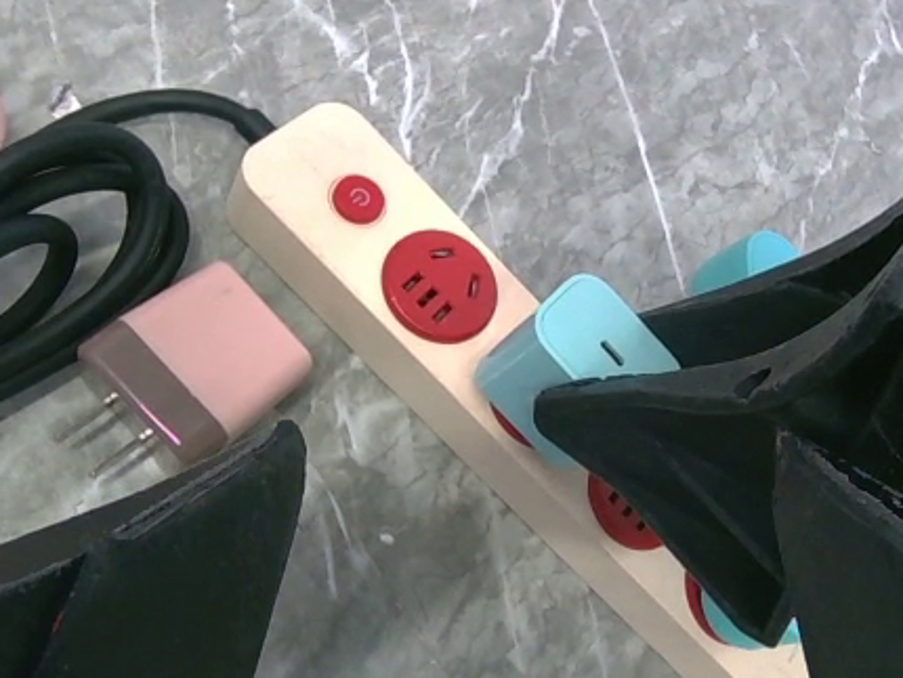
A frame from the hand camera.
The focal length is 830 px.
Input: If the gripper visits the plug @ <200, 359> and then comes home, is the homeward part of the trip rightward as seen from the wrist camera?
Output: Yes
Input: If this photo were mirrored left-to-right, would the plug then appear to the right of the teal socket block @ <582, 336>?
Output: Yes
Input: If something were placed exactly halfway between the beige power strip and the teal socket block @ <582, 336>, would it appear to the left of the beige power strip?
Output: No
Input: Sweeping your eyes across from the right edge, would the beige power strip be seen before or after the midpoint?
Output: After
